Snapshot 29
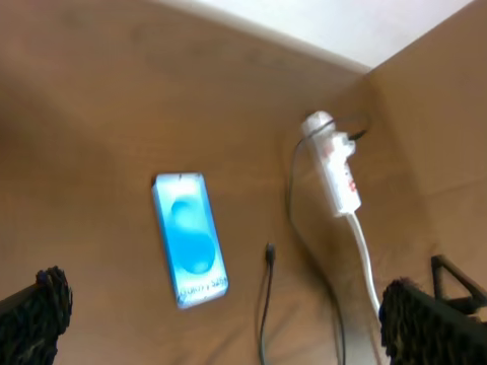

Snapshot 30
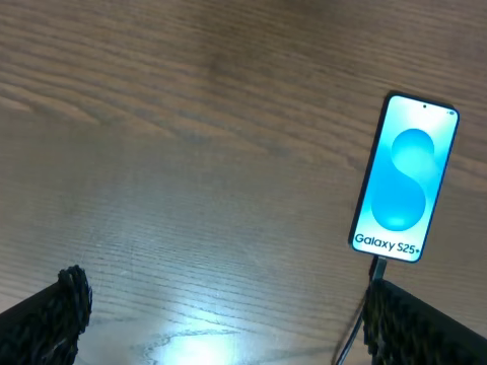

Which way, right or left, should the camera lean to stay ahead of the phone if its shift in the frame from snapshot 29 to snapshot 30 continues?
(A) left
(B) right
(B) right
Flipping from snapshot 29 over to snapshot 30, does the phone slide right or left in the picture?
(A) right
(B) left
(A) right
